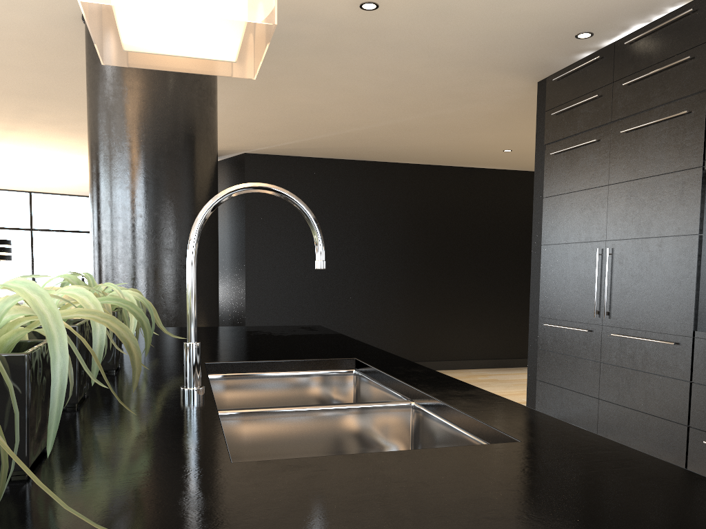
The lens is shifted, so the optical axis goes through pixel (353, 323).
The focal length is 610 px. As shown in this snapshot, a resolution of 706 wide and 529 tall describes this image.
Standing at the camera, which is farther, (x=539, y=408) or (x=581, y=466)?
(x=539, y=408)

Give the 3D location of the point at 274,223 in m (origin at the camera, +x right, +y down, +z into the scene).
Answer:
(-0.96, -1.22, 7.49)

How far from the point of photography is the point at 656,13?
3307mm

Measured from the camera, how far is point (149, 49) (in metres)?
2.09

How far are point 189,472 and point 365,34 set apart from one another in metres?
3.48

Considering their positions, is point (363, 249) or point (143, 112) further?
point (363, 249)

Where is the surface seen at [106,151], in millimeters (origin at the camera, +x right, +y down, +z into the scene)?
(-1369, -950, 3381)

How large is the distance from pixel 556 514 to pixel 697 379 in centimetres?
294

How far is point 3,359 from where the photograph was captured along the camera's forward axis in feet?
2.31

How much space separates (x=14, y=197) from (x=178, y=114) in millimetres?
9249

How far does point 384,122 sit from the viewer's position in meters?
5.80

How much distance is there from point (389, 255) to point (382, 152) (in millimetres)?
1352

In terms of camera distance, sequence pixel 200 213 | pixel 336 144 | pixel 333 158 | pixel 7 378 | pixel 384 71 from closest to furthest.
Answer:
pixel 7 378, pixel 200 213, pixel 384 71, pixel 336 144, pixel 333 158

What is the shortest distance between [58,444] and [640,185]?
11.4 ft

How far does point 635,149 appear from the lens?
352cm

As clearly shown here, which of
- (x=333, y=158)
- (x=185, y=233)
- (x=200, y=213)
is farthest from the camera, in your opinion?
(x=333, y=158)

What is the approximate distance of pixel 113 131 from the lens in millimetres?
3368

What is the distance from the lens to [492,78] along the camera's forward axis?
4.45 metres

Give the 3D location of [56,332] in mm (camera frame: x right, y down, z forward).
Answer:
(-340, 11, 700)

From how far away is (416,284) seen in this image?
8.07m

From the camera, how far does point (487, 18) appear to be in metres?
3.40

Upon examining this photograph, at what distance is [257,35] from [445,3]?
147cm

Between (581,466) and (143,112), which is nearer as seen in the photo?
(581,466)
